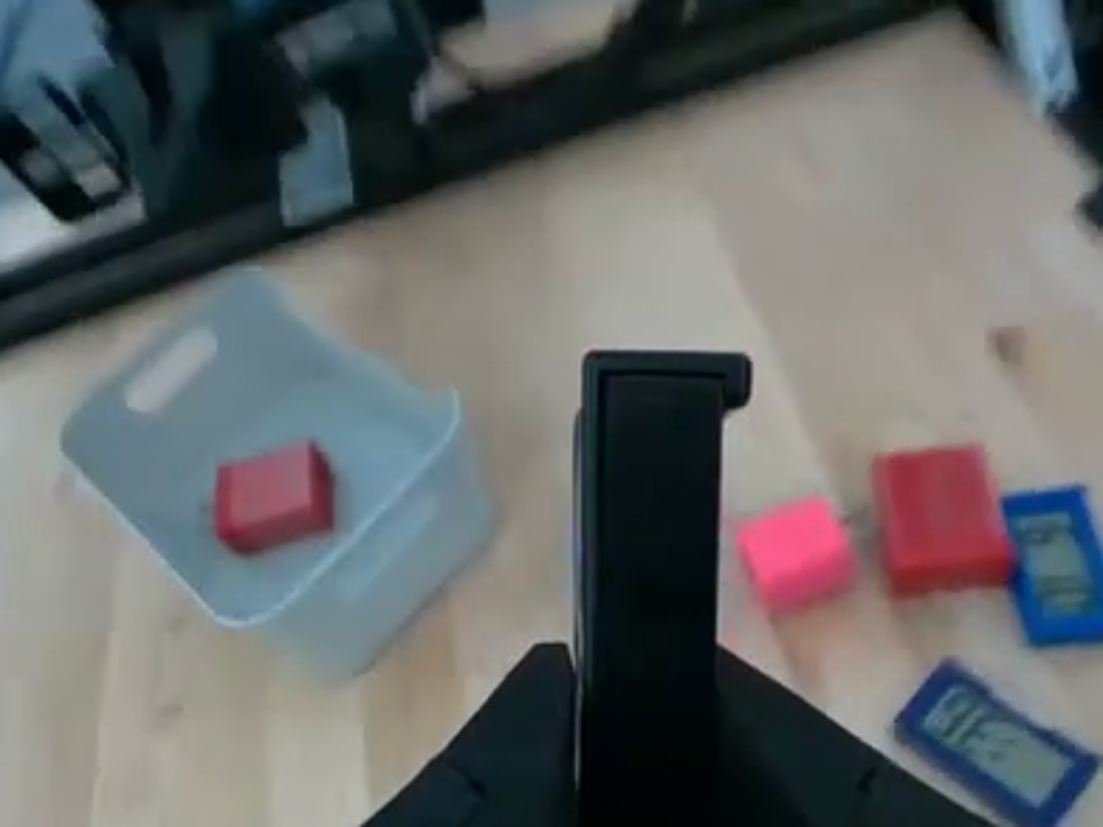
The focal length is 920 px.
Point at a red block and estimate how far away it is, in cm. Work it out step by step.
Location: (935, 520)
Endpoints: (933, 446), (948, 589)
Span in pixels = √((948 - 933)² + (589 - 446)²) = 144 px
Physical span ≈ 6.0 cm
Depth = focal length × physical span / span in pixels = 920 × 6.0 / 144 = 38.3 cm
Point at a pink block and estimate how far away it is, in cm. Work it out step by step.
Location: (788, 551)
Endpoints: (747, 575), (849, 533)
Span in pixels = √((849 - 747)² + (575 - 533)²) = 110 px
Physical span ≈ 4.4 cm
Depth = focal length × physical span / span in pixels = 920 × 4.4 / 110 = 36.8 cm
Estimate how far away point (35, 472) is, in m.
0.571
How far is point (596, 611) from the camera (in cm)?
9.2
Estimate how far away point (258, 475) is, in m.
0.472
